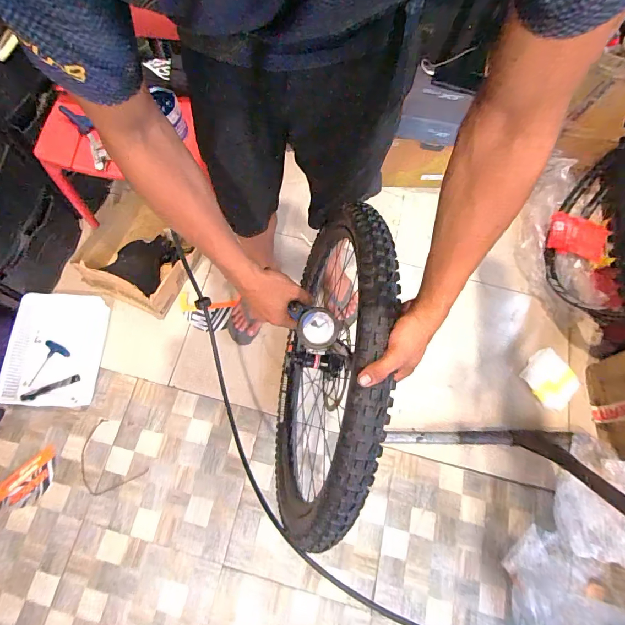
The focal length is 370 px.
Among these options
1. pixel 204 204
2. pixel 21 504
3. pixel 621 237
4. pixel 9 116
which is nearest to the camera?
pixel 204 204

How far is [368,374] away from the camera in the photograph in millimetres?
473

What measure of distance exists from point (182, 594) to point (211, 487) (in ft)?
0.847

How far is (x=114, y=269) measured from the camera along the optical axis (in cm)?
115.8

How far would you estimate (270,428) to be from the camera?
3.521 ft

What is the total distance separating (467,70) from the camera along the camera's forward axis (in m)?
0.935

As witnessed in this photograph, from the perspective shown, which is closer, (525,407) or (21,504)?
(21,504)

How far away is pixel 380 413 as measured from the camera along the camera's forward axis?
1.601ft

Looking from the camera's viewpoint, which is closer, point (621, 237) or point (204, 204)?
point (204, 204)

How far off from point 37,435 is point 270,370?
704 millimetres

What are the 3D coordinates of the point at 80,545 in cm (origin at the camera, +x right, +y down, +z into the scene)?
(-62.7, 62.4, 95.2)

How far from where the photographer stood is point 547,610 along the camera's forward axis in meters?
0.952

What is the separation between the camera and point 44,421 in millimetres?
1021

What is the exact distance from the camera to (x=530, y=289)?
131.4cm

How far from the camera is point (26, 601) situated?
2.938ft

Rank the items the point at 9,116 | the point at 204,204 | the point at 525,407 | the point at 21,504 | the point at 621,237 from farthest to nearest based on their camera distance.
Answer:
the point at 525,407 > the point at 21,504 > the point at 9,116 > the point at 621,237 > the point at 204,204

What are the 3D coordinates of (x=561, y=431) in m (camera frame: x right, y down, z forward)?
(0.713, 0.344, 1.160)

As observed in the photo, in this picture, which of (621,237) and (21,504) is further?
(21,504)

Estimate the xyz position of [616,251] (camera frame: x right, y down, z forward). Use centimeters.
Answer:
(47.8, -9.9, 63.2)

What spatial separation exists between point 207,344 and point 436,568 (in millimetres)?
885

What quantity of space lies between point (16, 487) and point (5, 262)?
627 mm

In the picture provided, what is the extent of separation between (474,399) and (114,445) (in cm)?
109.2

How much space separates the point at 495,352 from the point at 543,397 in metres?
0.179
